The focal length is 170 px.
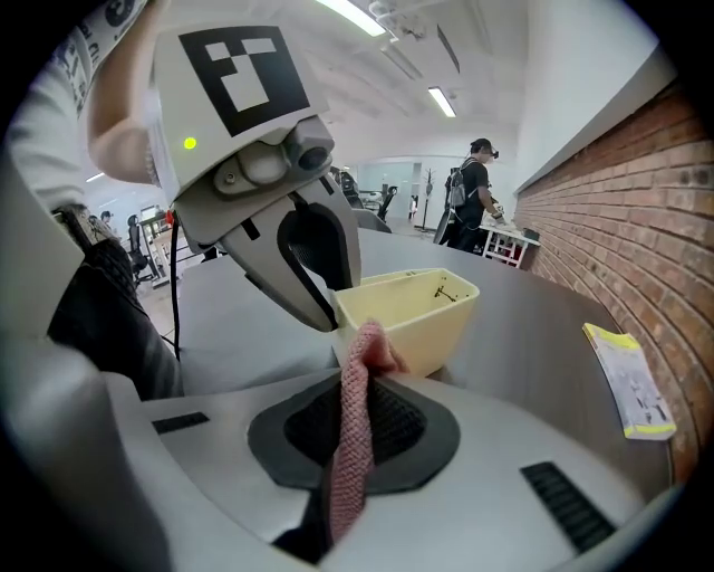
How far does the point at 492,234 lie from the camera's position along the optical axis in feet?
4.763

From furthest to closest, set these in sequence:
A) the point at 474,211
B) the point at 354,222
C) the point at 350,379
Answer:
1. the point at 474,211
2. the point at 354,222
3. the point at 350,379

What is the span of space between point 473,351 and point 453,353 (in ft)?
0.110

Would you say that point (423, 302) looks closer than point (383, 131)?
Yes

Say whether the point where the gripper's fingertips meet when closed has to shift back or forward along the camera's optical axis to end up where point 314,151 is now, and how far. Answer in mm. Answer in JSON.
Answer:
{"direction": "back", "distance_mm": 32}

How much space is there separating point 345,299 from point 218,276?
0.450m

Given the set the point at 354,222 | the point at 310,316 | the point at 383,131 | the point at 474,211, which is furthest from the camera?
the point at 383,131

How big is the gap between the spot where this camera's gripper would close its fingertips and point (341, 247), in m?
0.086

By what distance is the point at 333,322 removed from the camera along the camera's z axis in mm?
124

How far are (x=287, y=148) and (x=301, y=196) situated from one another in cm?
3.3

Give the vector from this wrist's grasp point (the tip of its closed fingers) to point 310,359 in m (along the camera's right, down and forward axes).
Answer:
(-0.053, 0.039, 0.083)

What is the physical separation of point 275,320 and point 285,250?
0.194 metres

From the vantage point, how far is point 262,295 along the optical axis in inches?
12.11

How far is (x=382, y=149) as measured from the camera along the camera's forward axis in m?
4.385

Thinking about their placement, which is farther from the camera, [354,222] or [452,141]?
[452,141]

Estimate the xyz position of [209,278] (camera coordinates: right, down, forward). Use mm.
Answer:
(-411, -14, 363)

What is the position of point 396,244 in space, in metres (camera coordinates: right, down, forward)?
(0.144, -0.158, 0.645)

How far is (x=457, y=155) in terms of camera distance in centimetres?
365.3

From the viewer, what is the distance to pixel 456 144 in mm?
3510

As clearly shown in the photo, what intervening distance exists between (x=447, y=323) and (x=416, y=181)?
565.8 cm

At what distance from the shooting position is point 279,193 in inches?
3.41

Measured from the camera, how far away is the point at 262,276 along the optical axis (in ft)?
0.279

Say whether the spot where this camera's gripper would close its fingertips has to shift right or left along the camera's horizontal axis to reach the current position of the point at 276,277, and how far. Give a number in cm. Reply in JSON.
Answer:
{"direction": "left", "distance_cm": 4.2}

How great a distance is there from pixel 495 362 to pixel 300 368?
0.824 feet

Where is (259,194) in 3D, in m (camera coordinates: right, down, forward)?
(-0.056, -0.049, 0.078)

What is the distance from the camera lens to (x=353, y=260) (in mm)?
139

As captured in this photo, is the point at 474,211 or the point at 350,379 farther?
the point at 474,211
